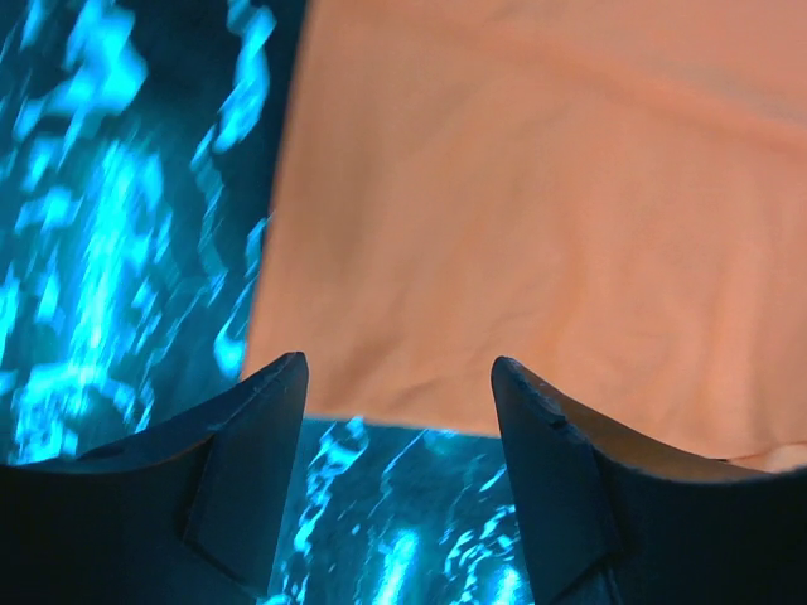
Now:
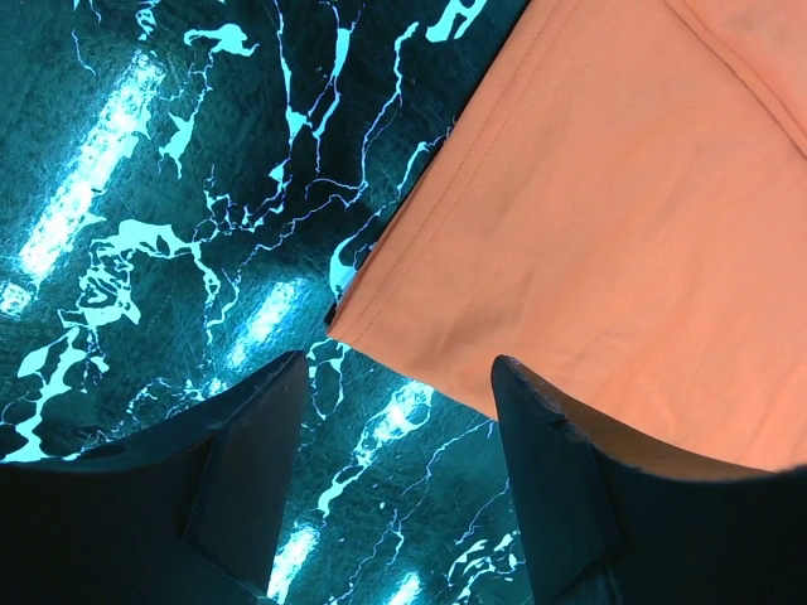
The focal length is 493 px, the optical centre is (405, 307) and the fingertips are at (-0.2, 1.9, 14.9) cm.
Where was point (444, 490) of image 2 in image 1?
[410, 501]
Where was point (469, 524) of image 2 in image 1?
[447, 522]
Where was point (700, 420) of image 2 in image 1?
[641, 361]
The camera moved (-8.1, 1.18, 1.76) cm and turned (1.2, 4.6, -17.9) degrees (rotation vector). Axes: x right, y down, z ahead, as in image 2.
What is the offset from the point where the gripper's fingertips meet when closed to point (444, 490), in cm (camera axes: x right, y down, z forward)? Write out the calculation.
In image 1: (410, 501)
Lens distortion: small
Without the rotation = (410, 501) rotated by (-1.2, -4.6, 17.9) degrees = (308, 500)
Shift in x = 308 - 444 = -136 px
Pixels from centre = 308 - 405 = -97 px
Depth = (focal length * move right - pixels from centre * move ahead) / shift = (493 * (-8.1) - (-97) * 1.76) / (-136) = (-3993.3 - (-170.72)) / (-136) = -3822.58 / (-136) = 28.1 cm
Right of the camera = (x - centre x) * depth / focal length = (444 - 405) * 28.1 / 493 = 2.2 cm
Down from the camera = (y - centre y) * depth / focal length = (490 - 307) * 28.1 / 493 = 10.4 cm
From the fingertips = (right, down, depth) - fingertips = (2.2, 10.4, 28.1) - (-0.2, 1.9, 14.9) = (2.4, 8.5, 13.2) cm
Between the fingers? no
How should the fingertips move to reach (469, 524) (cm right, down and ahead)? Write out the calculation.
In image 1: (447, 522)
Lens distortion: small
Without the rotation = (447, 522) rotated by (-1.2, -4.6, 17.9) degrees = (338, 531)
Shift in x = 338 - 469 = -131 px
Pixels from centre = 338 - 405 = -67 px
Depth = (focal length * move right - pixels from centre * move ahead) / shift = (493 * (-8.1) - (-67) * 1.76) / (-131) = (-3993.3 - (-117.92)) / (-131) = -3875.38 / (-131) = 29.6 cm
Right of the camera = (x - centre x) * depth / focal length = (469 - 405) * 29.6 / 493 = 3.8 cm
Down from the camera = (y - centre y) * depth / focal length = (524 - 307) * 29.6 / 493 = 13.0 cm
From the fingertips = (right, down, depth) - fingertips = (3.8, 13.0, 29.6) - (-0.2, 1.9, 14.9) = (4.0, 11.1, 14.7) cm
Between the fingers? no
